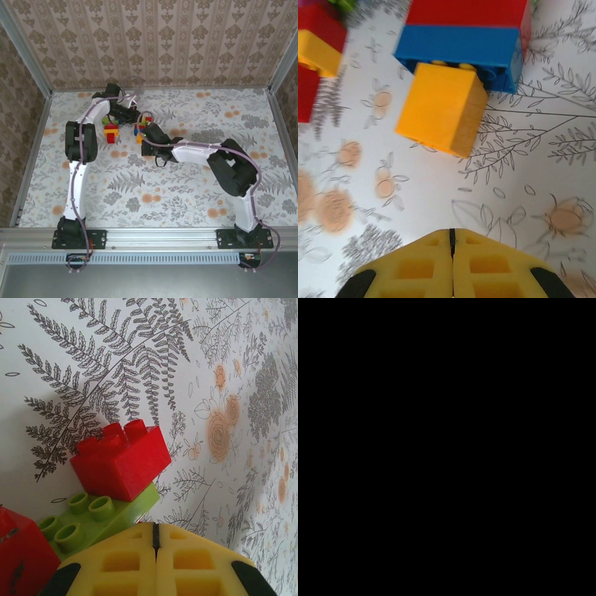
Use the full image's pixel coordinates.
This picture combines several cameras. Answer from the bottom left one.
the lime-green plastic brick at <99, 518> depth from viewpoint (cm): 8.9
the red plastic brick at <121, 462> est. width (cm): 4.4
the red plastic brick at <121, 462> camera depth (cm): 9.1
